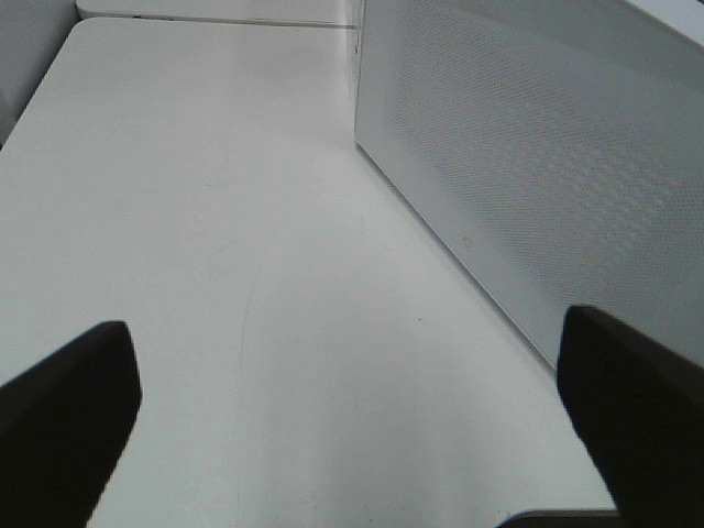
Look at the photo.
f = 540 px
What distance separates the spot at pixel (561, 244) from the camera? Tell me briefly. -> The estimated depth of the spot at pixel (561, 244) from the camera is 34.6 cm.
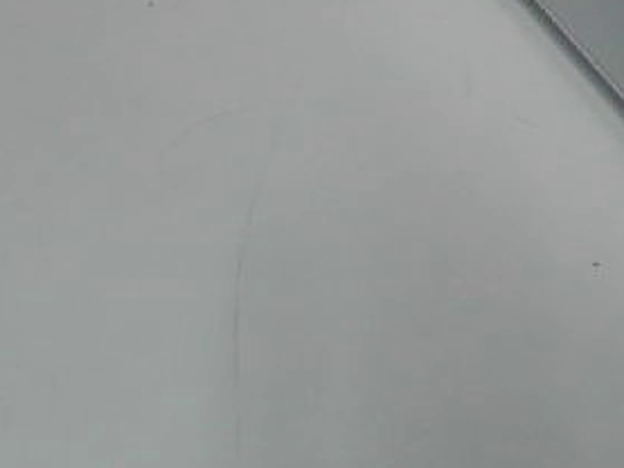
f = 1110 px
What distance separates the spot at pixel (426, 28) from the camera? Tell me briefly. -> The estimated depth of the spot at pixel (426, 28) from the camera is 48.6 cm.
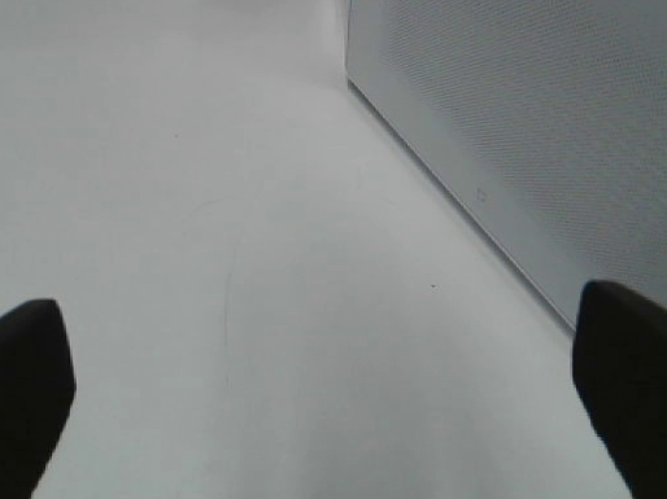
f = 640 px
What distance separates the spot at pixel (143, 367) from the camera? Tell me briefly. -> The estimated depth of the spot at pixel (143, 367) from the camera is 38.0 cm.
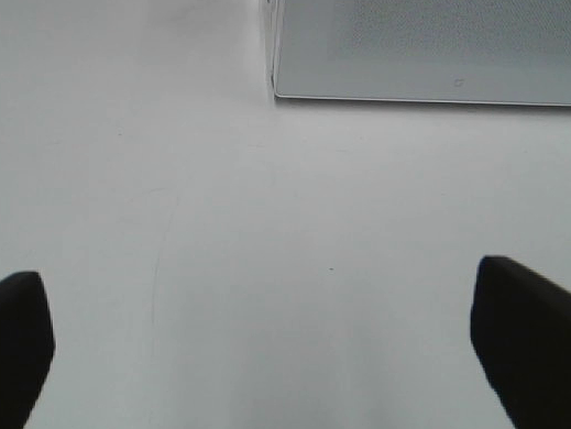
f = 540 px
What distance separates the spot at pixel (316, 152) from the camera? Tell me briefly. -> The estimated depth of the spot at pixel (316, 152) from the camera is 50.7 cm.
